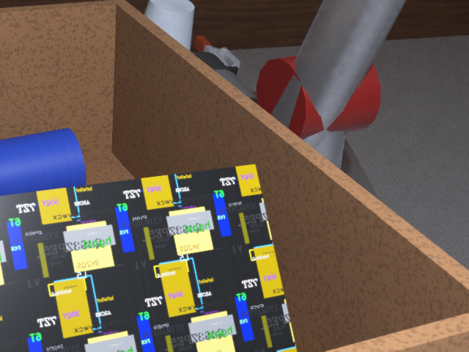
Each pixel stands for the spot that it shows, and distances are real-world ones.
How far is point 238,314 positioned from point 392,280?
0.368ft

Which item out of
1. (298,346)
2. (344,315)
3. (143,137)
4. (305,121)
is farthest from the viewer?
(143,137)

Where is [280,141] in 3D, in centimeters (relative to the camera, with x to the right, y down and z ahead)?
(3.5, -2.6, 76.4)

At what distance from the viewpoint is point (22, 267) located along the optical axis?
56.2cm

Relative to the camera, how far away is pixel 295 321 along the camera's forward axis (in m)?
0.78

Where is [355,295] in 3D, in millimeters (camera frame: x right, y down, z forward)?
(84, 83, 703)

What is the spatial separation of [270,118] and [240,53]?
321.9 cm

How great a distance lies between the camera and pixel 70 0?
365.2 cm

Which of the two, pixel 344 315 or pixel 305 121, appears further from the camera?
pixel 305 121

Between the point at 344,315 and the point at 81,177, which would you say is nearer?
the point at 344,315

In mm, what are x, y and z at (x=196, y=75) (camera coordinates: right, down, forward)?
(-33, -88, 876)

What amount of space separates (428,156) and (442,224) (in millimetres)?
447

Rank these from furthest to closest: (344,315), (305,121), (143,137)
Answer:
1. (143,137)
2. (305,121)
3. (344,315)

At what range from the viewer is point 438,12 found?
4.31m

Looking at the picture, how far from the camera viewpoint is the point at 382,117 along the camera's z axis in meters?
3.52

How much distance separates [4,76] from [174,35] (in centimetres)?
22.9

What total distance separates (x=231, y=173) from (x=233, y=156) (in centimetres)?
20.1

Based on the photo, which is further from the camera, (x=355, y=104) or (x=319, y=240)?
(x=355, y=104)

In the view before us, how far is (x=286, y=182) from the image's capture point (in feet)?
2.51

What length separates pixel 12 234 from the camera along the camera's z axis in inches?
22.21

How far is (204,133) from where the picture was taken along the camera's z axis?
880 millimetres

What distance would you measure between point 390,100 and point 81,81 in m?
2.73

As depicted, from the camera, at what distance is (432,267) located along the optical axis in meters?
0.62
